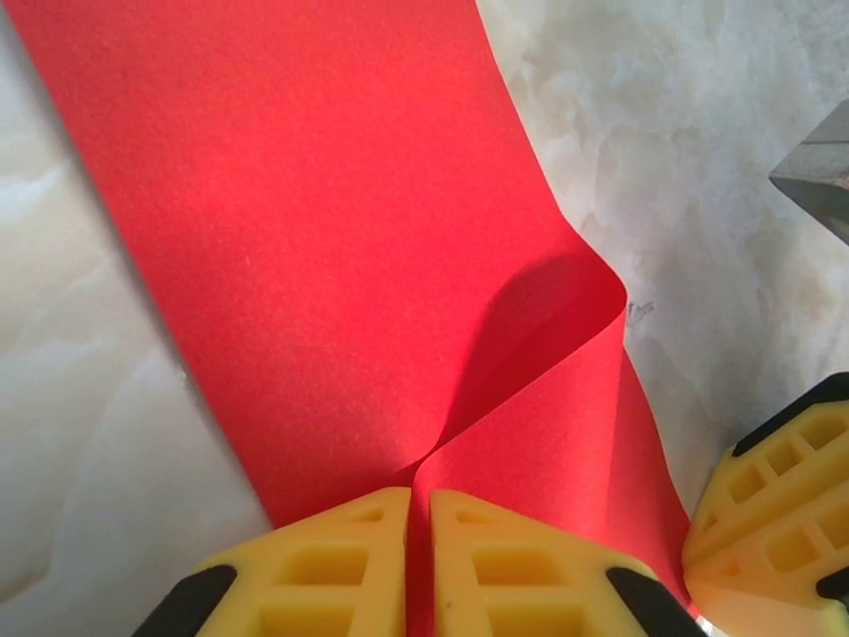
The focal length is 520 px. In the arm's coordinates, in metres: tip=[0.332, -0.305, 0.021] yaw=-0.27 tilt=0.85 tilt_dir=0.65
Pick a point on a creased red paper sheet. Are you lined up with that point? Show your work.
Creased red paper sheet: at (385, 304)
Going straight down, the gripper lands at: (411, 511)
Offset right in the image ≈ -0.007 m
Offset up in the image ≈ 0.039 m
Image right, in the arm's axes = (cos(yaw), sin(yaw)) = (cos(-0.27), sin(-0.27)) = (0.964, -0.267)
Image up, in the arm's axes = (-sin(yaw), cos(yaw)) = (0.267, 0.964)
Move = offset right × image right + offset up × image up = -0.007 × (0.964, -0.267) + 0.039 × (0.267, 0.964) = (0.004, 0.039) m
Target = tip + move = (0.332, -0.305) + (0.004, 0.039) = (0.336, -0.266) m
Distance to move = √(0.004² + 0.039²) = 0.039 m
Lined up (within 0.02 m)? 0.039 ≥ 0.02, so no
